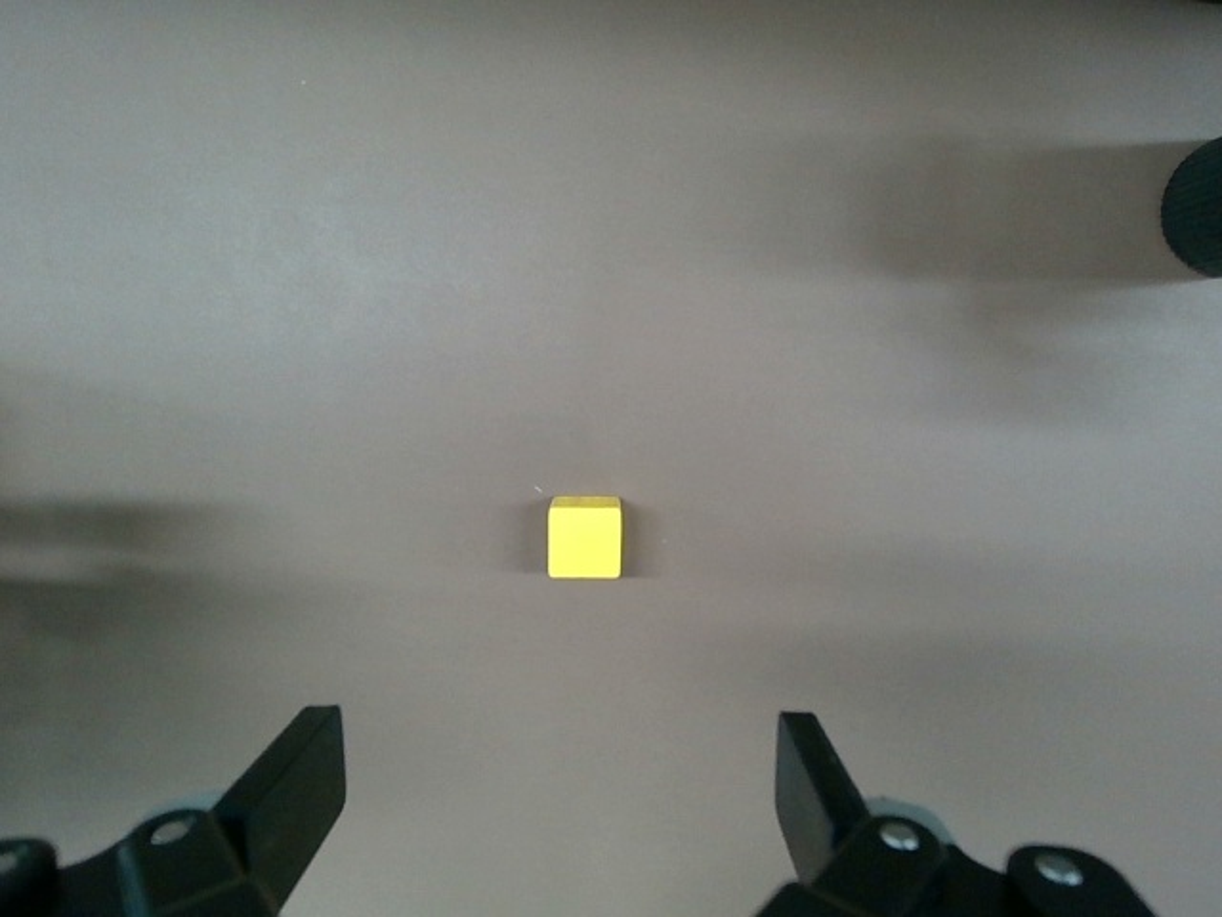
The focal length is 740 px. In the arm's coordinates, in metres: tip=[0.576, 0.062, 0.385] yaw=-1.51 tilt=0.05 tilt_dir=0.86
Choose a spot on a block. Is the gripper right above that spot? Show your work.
Block: at (585, 537)
Where the gripper would land: (612, 506)
Gap right in the picture ≈ -0.018 m
Gap up in the picture ≈ -0.021 m
Picture right, in the arm's axes = (cos(yaw), sin(yaw)) = (cos(-1.51), sin(-1.51)) = (0.061, -0.998)
Picture up, in the arm's axes = (-sin(yaw), cos(yaw)) = (0.998, 0.061)
Move = gap right × picture right + gap up × picture up = -0.018 × (0.061, -0.998) + (-0.021) × (0.998, 0.061) = (-0.022, 0.017) m
Goal = tip + move = (0.576, 0.062) + (-0.022, 0.017) = (0.554, 0.079) m
Length of the move = √((-0.022)² + 0.017²) = 0.028 m
Lined up (within 0.02 m)? 0.028 ≥ 0.02, so no
